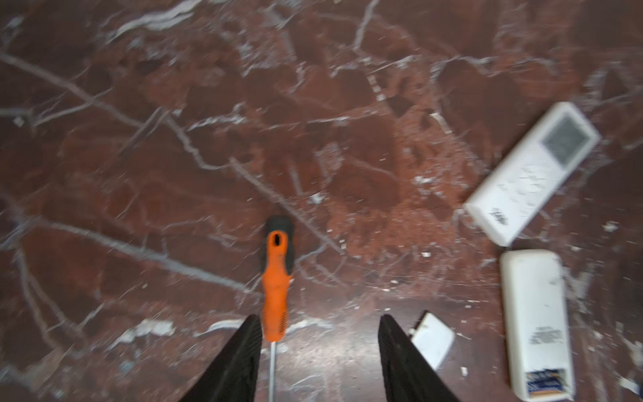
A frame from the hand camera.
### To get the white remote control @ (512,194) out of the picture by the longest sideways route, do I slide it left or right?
left

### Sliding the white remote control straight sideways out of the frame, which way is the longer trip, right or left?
left

